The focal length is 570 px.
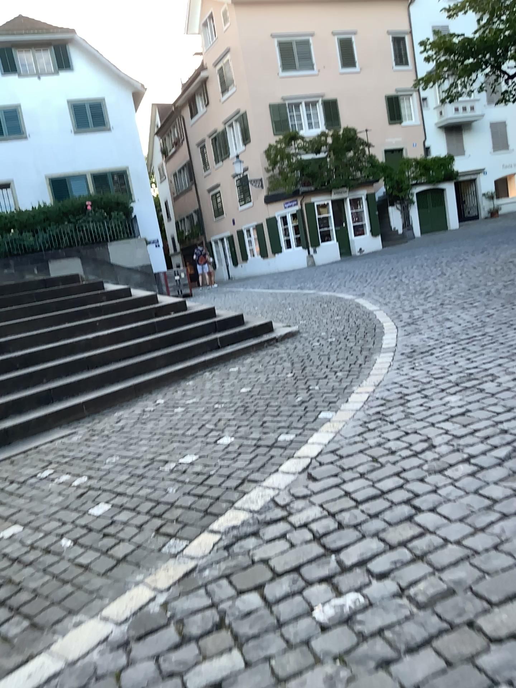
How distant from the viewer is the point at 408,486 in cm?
275

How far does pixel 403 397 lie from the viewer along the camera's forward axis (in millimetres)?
4113

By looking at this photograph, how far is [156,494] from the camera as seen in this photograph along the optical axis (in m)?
3.20

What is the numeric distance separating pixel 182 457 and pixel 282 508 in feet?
3.64

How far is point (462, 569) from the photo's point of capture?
203 centimetres

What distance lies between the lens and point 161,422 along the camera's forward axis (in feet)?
15.2

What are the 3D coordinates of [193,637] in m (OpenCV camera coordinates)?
(-0.22, 1.05, 2.00)

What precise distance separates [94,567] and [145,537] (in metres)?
0.28

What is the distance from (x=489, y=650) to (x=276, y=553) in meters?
0.96

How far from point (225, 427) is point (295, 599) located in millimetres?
2212

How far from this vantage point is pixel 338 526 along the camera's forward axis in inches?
99.2

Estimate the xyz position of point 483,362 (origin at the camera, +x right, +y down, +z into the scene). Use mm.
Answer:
(1792, 208, 4523)

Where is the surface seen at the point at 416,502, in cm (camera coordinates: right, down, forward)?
(72, 75, 258)

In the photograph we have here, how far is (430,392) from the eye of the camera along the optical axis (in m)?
4.10

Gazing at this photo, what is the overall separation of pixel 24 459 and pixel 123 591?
7.11ft

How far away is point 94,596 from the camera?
7.68 feet

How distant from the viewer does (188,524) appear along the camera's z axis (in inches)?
111
